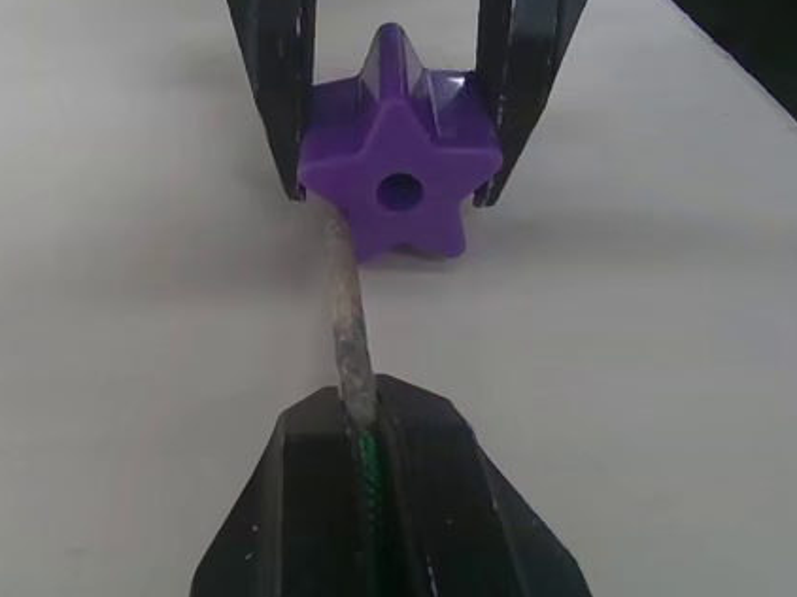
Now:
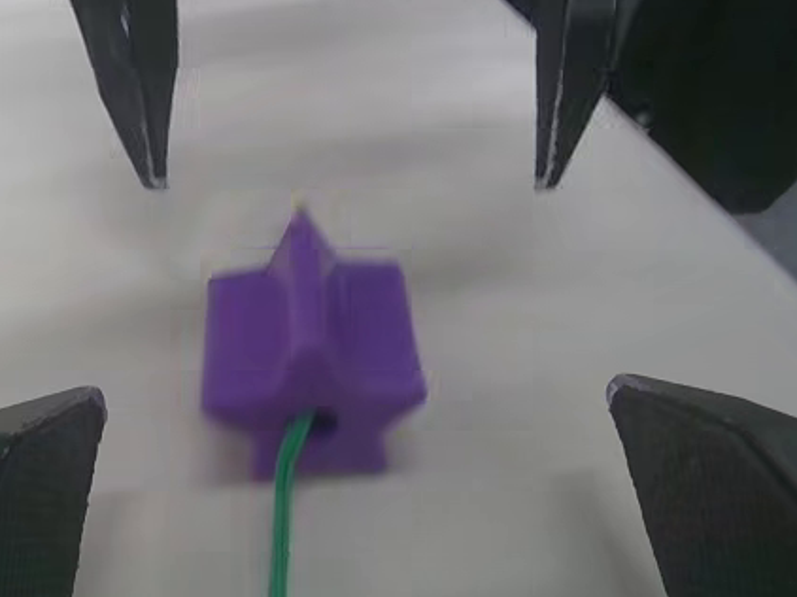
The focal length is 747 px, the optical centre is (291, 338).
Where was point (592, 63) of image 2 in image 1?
moved
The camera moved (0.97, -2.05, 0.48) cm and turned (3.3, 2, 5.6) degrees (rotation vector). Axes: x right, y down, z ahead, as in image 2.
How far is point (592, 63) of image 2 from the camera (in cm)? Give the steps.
In image 1: it moved, so can't triangulate
Depth by eye ≈ 11.9 cm
